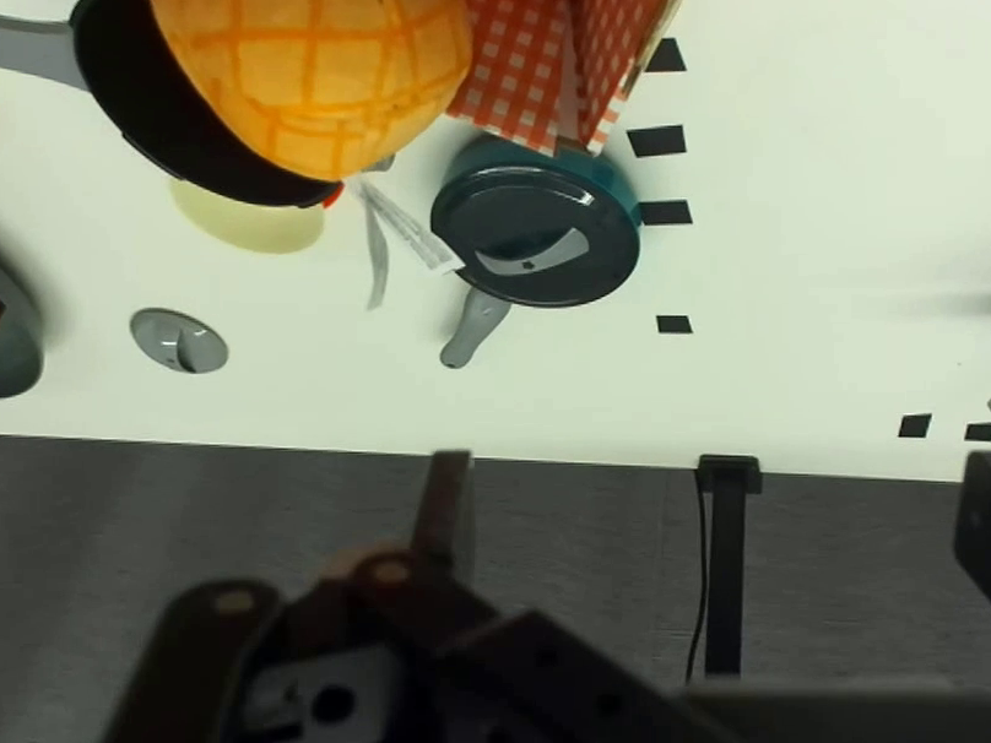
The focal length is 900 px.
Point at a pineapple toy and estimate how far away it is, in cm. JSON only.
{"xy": [313, 11], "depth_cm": 23.2}
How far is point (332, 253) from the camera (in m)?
0.566
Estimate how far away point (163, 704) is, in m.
0.091
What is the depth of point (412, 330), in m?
0.624
